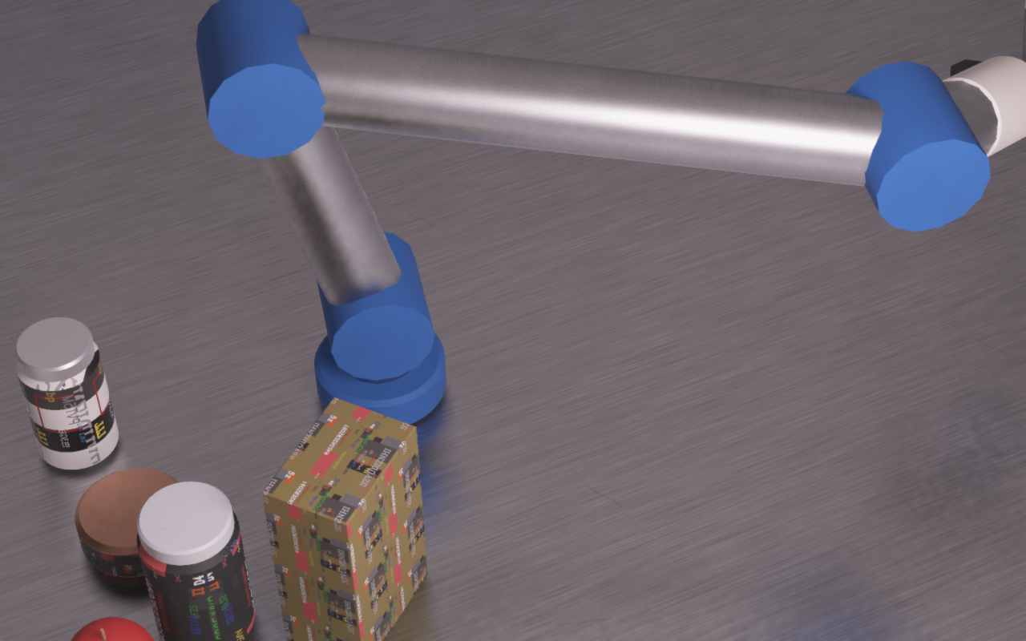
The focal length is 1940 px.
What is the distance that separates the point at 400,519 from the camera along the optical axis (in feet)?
4.477

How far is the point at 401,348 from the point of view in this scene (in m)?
1.504

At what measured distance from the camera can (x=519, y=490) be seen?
151.0cm

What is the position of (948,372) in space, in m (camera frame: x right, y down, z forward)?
(0.357, 0.042, 1.592)

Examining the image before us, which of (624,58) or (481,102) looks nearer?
(481,102)

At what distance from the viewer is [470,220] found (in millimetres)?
1734

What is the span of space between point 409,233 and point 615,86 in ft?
1.452

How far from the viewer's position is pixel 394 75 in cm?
131.8

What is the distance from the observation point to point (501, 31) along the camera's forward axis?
193.4cm

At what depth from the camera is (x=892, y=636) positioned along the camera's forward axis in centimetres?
140.6

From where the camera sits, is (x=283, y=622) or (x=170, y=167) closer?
(x=283, y=622)

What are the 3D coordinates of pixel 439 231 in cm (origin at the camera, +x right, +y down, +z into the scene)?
(-6.5, -7.9, 172.4)

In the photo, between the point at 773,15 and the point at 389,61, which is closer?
the point at 389,61

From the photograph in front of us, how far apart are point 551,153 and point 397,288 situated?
35.9cm

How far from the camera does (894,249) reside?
169.8 cm

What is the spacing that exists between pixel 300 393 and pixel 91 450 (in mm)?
176

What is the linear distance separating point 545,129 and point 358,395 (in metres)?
0.320
